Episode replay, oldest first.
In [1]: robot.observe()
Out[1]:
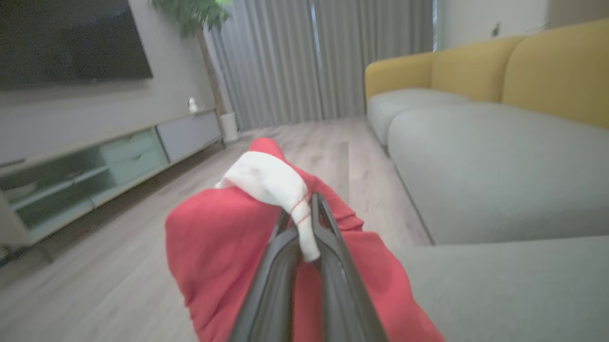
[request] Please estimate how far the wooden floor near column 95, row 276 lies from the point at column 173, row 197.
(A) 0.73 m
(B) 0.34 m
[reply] A
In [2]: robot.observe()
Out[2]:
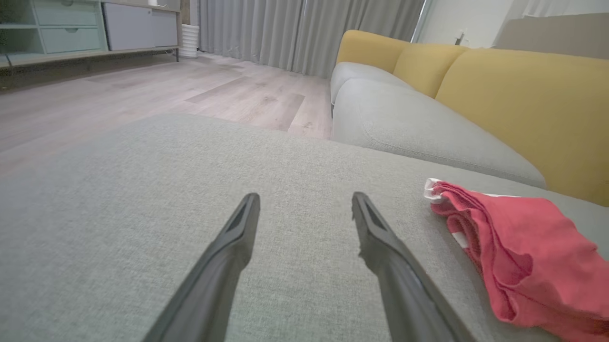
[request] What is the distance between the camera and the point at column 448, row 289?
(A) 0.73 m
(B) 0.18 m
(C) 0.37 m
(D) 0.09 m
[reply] B
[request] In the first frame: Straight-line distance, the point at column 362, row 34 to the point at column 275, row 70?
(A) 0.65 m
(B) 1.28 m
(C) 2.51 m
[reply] B
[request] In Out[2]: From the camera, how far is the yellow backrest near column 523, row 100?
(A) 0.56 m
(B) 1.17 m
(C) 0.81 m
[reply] C
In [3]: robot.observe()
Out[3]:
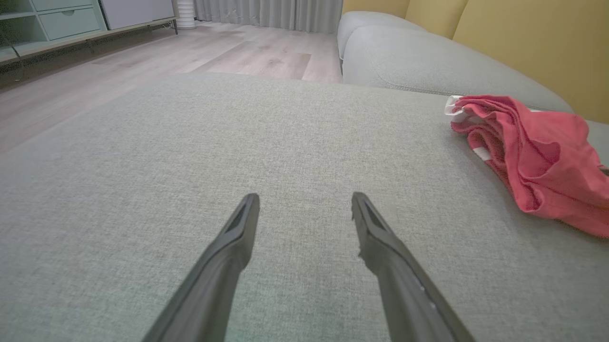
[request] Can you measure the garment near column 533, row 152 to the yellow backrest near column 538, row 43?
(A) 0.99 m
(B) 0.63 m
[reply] A
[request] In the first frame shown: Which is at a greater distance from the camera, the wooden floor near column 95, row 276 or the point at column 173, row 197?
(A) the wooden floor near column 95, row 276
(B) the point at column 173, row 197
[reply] B
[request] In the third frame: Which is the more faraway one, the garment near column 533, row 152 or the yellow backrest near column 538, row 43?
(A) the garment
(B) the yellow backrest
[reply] B
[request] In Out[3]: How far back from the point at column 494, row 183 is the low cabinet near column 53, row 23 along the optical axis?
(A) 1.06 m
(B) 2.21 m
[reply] A
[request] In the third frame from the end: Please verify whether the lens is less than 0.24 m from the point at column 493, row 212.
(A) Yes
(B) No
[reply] B
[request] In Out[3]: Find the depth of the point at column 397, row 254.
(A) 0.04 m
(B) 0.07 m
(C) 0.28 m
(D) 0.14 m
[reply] B
